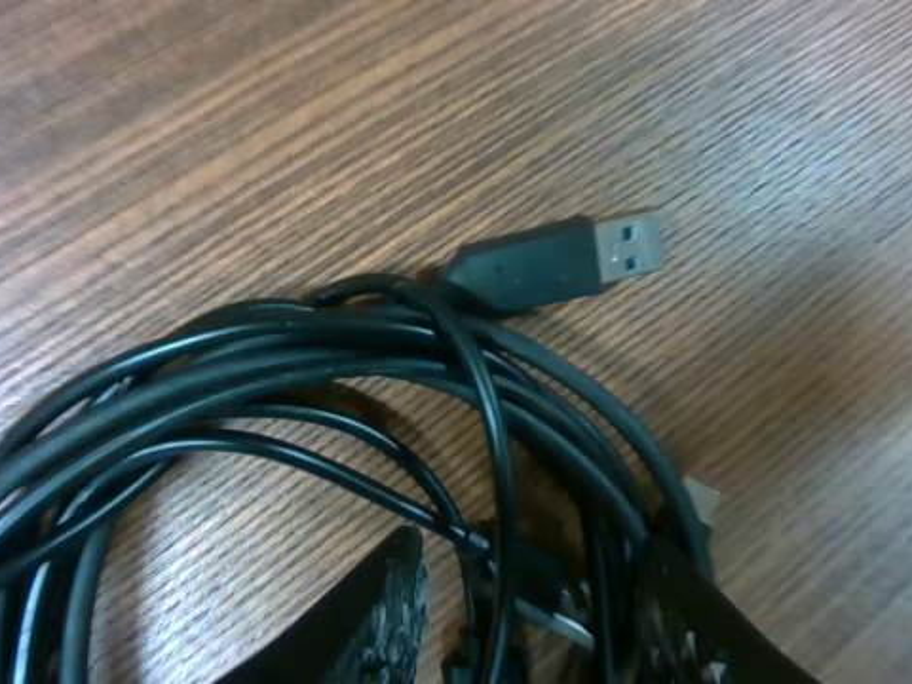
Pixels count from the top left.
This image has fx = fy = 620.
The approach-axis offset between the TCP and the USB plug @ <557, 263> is 0.040 m.
